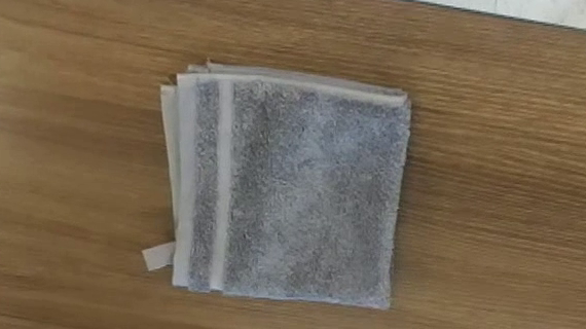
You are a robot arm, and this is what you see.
Query: What would you say the width of the towel is? Give it in centimeters.
Result: 16.2 cm
Query: what is distance of the towel to the camera
Give it in centimeters.
Result: 52.8 cm
